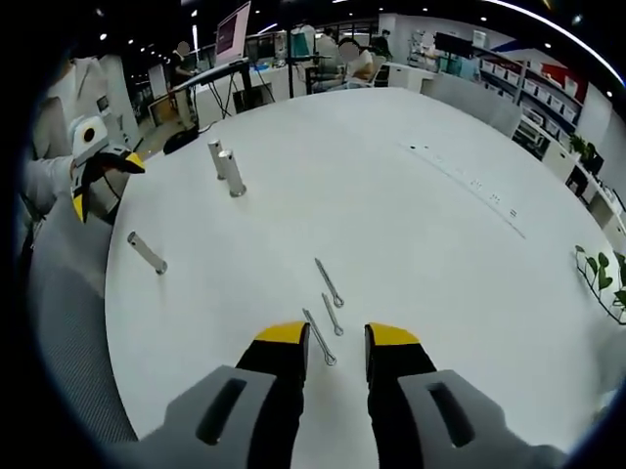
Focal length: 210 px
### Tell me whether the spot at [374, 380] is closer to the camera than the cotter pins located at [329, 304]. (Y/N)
Y

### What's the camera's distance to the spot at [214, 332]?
The spot at [214, 332] sits about 15.3 centimeters away.

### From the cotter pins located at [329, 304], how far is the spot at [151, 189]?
I'd say 41.4 centimeters.

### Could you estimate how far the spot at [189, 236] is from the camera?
The depth is 22.3 centimeters.

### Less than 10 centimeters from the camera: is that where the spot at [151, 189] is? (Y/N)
N

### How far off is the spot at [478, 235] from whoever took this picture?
Around 21.5 centimeters.

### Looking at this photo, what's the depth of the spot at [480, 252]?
Close to 20.0 centimeters.

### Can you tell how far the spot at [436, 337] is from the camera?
Looks like 14.7 centimeters.

